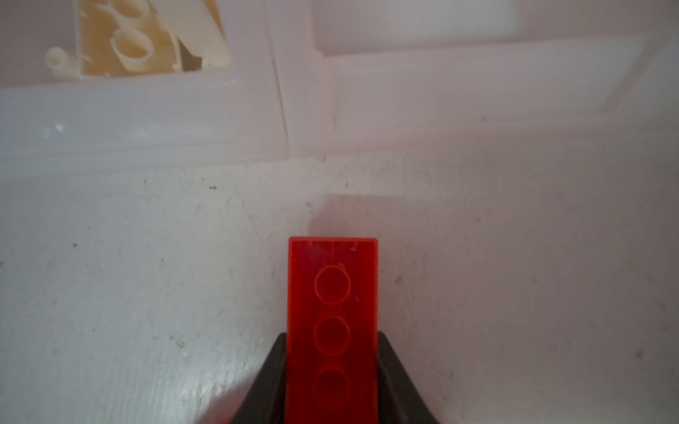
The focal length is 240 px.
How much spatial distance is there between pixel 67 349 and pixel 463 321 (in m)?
0.179

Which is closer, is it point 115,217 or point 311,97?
point 311,97

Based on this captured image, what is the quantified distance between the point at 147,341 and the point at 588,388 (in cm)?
19.3

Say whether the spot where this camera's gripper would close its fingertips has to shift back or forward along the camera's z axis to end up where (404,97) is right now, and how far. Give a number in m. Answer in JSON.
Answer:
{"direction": "back", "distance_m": 0.021}

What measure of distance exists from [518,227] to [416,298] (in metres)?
0.056

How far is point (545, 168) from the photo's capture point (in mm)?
110

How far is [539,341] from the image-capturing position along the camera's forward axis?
103 millimetres

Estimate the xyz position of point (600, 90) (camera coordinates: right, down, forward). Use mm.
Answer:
(85, -35, 74)

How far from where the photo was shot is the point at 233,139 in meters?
0.081

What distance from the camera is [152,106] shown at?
0.241 ft

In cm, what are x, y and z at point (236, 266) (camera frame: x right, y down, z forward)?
(-4.1, 2.4, 10.9)

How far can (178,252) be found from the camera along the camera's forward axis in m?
0.110

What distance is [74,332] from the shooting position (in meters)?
0.108

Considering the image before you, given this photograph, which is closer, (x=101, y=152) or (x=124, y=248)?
(x=101, y=152)

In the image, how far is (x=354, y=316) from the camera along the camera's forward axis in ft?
0.264

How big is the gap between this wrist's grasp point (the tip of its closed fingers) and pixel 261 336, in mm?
31

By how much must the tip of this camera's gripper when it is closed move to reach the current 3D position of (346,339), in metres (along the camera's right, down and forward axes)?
(0.008, -0.011, -0.015)

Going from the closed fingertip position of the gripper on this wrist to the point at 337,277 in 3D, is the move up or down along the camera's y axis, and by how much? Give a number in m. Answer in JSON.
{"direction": "up", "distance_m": 0.029}

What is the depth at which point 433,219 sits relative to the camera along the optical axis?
0.357 feet

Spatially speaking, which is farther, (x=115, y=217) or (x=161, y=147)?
(x=115, y=217)

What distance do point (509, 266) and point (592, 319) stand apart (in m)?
0.040

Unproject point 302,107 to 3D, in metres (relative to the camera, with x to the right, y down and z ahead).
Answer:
(-0.007, -0.030, 0.073)

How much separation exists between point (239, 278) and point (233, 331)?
0.87 inches

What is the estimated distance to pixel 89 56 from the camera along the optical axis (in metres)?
0.088

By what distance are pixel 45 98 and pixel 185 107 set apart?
0.040 meters
